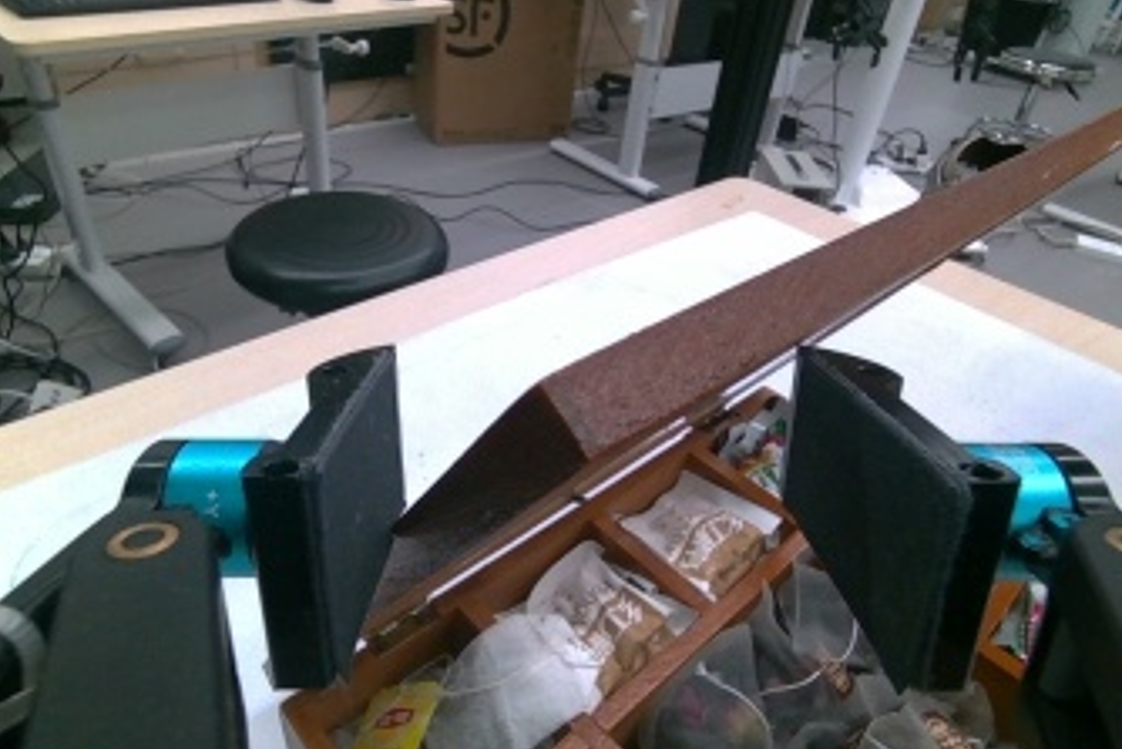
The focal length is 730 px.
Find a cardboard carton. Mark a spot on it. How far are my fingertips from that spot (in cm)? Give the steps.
Where the fingertips would meet: at (593, 441), depth ≈ 11.4 cm
Cardboard carton: at (498, 55), depth ≈ 240.9 cm
Ahead = object depth − fingertip depth = 240.9 − 11.4 = 229.5 cm
Right of the fingertips ≈ -11.8 cm
Down from the fingertips ≈ -112.7 cm
Total distance = √(ahead² + right² + down²) = √(229.5² + (-11.8)² + (-112.7)²) = 256.0 cm
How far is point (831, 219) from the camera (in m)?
0.696
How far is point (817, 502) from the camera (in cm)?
10.1
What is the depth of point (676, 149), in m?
2.623
